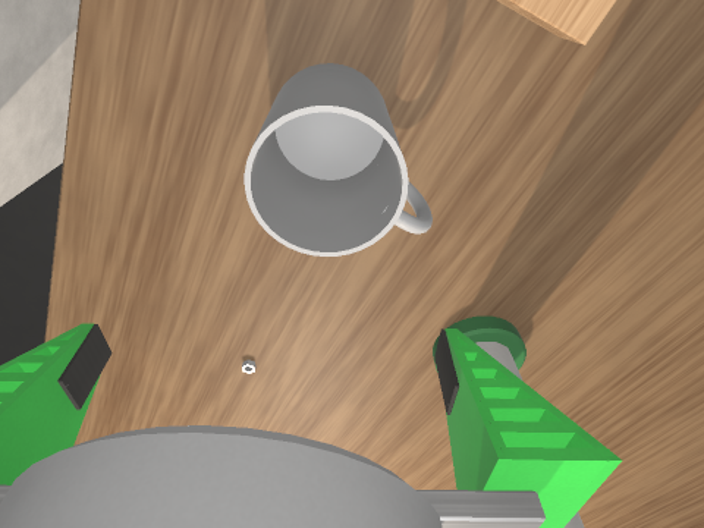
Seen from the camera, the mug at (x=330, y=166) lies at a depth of 31 centimeters.
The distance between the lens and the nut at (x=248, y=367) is 44 centimeters.
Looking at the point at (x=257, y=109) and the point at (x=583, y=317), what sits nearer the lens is the point at (x=257, y=109).
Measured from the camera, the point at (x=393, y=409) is 49 centimeters away.
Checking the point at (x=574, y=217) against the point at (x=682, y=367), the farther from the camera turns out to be the point at (x=682, y=367).
